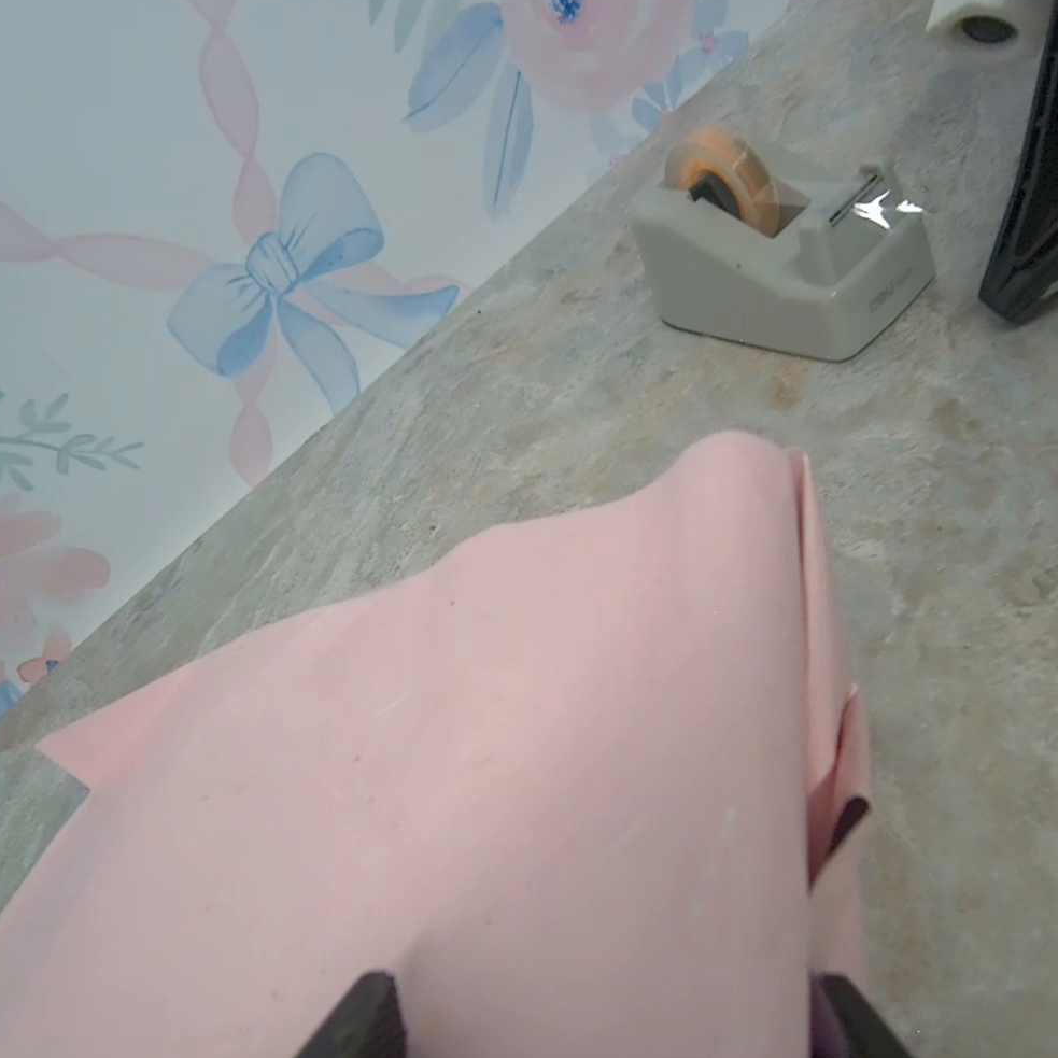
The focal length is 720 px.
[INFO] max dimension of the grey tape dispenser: 12.1 cm
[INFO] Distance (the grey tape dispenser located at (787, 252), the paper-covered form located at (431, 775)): 21.8 cm
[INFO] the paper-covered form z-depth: 11.6 cm
